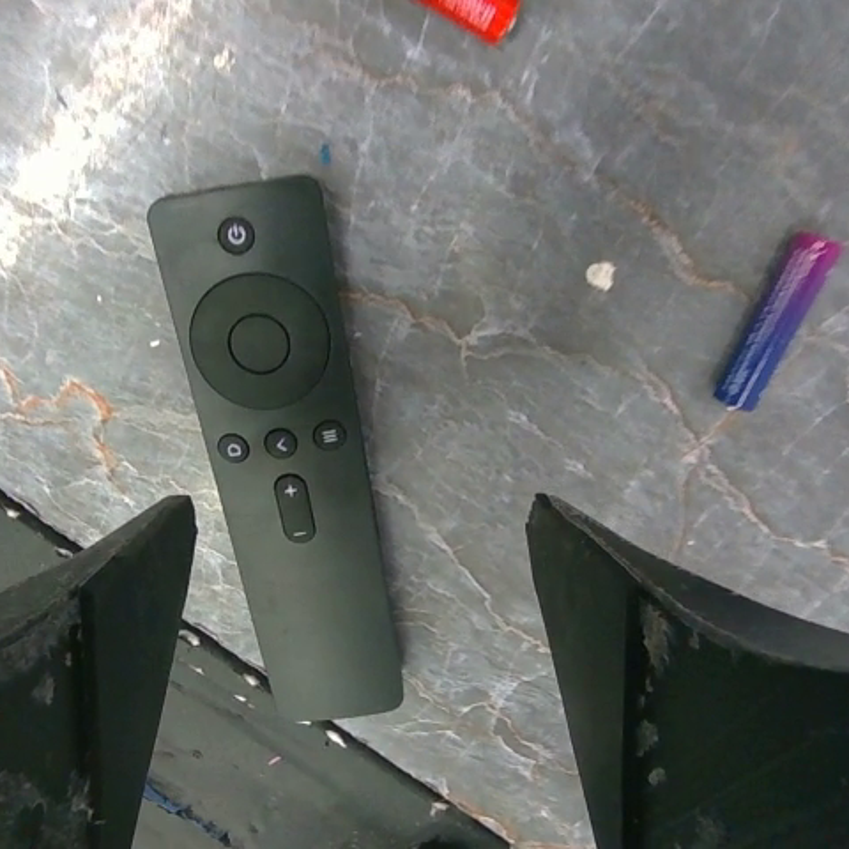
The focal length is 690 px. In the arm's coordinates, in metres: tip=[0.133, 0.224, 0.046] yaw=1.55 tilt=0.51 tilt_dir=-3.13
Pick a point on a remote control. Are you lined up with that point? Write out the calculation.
Remote control: at (243, 252)
Spot straight below the gripper: (359, 465)
Gap right in the picture ≈ -0.024 m
Gap up in the picture ≈ 0.052 m
Picture right, in the arm's axes = (cos(yaw), sin(yaw)) = (cos(1.55), sin(1.55)) = (0.021, 1.000)
Picture up, in the arm's axes = (-sin(yaw), cos(yaw)) = (-1.000, 0.021)
Move = gap right × picture right + gap up × picture up = -0.024 × (0.021, 1.000) + 0.052 × (-1.000, 0.021) = (-0.053, -0.023) m
New position = tip + move = (0.133, 0.224) + (-0.053, -0.023) = (0.080, 0.201) m
Length of the move = √((-0.053)² + (-0.023)²) = 0.058 m
Lined up (within 0.02 m)? 0.058 ≥ 0.02, so no
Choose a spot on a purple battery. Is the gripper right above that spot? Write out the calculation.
Purple battery: at (814, 255)
Spot straight below the gripper: (359, 465)
Gap right in the picture ≈ 0.104 m
Gap up in the picture ≈ 0.050 m
Picture right, in the arm's axes = (cos(yaw), sin(yaw)) = (cos(1.55), sin(1.55)) = (0.021, 1.000)
Picture up, in the arm's axes = (-sin(yaw), cos(yaw)) = (-1.000, 0.021)
Move = gap right × picture right + gap up × picture up = 0.104 × (0.021, 1.000) + 0.050 × (-1.000, 0.021) = (-0.048, 0.105) m
New position = tip + move = (0.133, 0.224) + (-0.048, 0.105) = (0.085, 0.329) m
Length of the move = √((-0.048)² + 0.105²) = 0.115 m
Lined up (within 0.02 m)? 0.115 ≥ 0.02, so no
